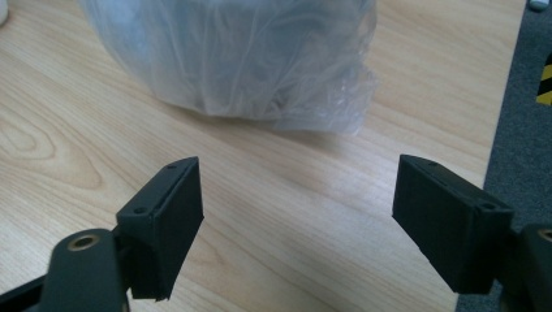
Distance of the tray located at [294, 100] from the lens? I can't find the tray in this picture.
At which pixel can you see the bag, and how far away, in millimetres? [240, 59], 117 millimeters
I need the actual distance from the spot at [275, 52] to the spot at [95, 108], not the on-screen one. About 131 millimeters
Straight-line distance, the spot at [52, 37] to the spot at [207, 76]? About 167 millimeters
